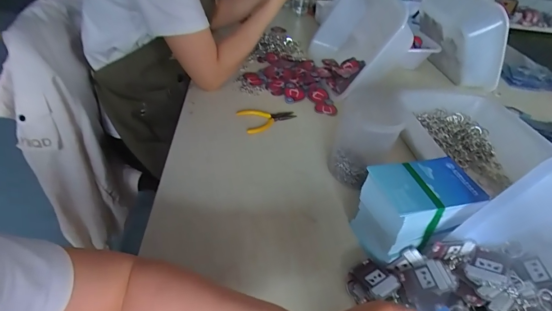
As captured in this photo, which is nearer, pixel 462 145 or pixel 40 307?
pixel 40 307

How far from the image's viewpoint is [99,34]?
649 mm

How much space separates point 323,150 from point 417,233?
9.31 inches

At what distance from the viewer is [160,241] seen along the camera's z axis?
1.329 ft

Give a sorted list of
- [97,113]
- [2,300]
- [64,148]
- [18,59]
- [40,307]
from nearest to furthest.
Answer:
1. [2,300]
2. [40,307]
3. [18,59]
4. [64,148]
5. [97,113]

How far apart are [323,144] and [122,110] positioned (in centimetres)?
48.1

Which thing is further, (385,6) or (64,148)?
(385,6)

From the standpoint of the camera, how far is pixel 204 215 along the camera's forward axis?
452 millimetres

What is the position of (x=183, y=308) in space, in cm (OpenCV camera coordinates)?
(-8.2, 13.5, 26.7)

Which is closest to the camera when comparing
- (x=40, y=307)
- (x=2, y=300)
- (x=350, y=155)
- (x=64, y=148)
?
(x=2, y=300)

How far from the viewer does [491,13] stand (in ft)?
2.43

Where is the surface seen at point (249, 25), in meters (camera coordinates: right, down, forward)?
(-0.056, -0.279, 0.647)

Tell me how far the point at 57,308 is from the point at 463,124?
0.76 metres

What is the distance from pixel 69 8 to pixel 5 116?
298 millimetres

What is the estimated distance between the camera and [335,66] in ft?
2.58

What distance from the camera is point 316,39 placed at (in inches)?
34.46

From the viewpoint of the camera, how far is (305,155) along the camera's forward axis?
0.57 m

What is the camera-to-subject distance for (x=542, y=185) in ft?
1.07

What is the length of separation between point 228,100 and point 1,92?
19.56 inches

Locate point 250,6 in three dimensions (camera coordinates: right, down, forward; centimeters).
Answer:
(-7.1, -40.9, 82.7)

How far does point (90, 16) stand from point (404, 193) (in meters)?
0.69

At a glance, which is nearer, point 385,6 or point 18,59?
point 18,59

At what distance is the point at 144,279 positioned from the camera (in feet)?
0.94
